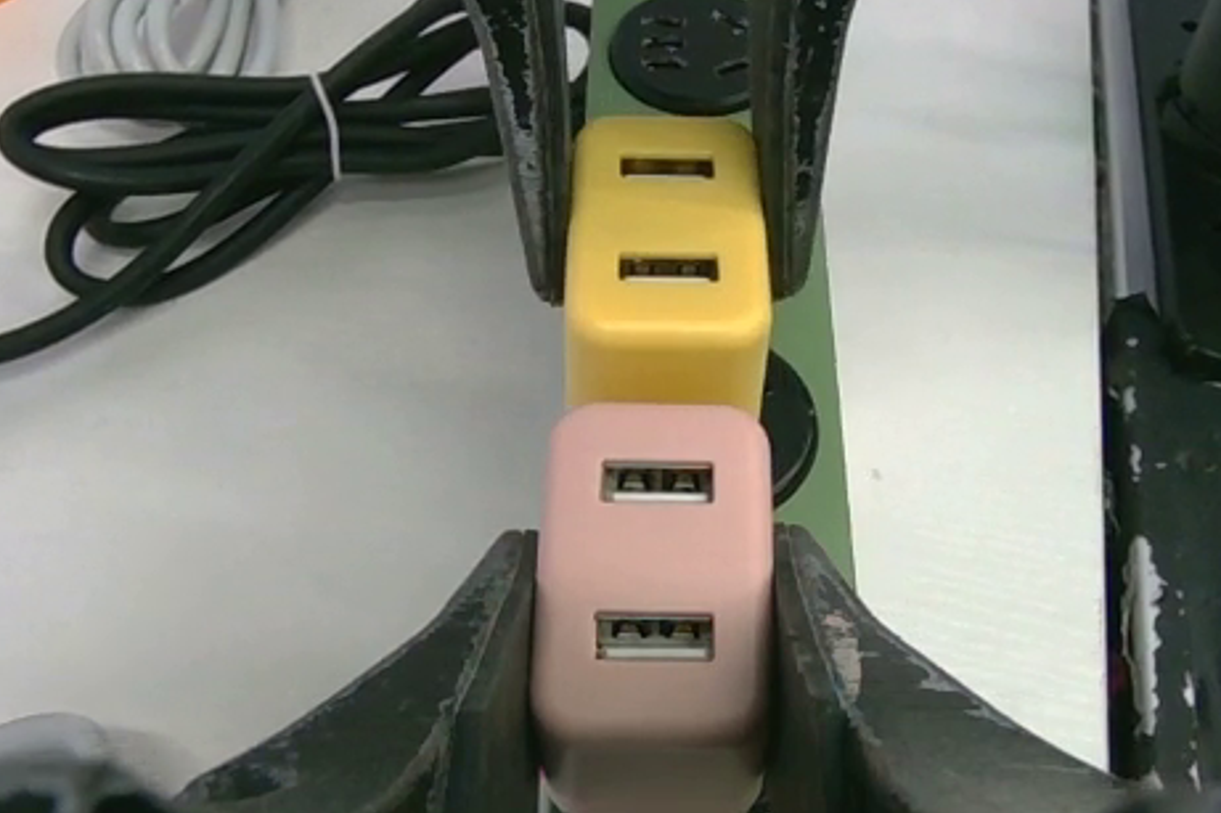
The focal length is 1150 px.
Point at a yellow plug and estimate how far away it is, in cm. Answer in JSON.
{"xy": [668, 292], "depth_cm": 14.1}
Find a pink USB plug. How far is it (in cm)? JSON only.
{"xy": [652, 610], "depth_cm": 11.9}
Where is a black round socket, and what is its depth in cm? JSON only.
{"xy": [684, 33], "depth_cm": 17.0}
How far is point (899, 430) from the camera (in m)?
0.275
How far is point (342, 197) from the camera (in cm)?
32.3
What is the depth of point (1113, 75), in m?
0.369
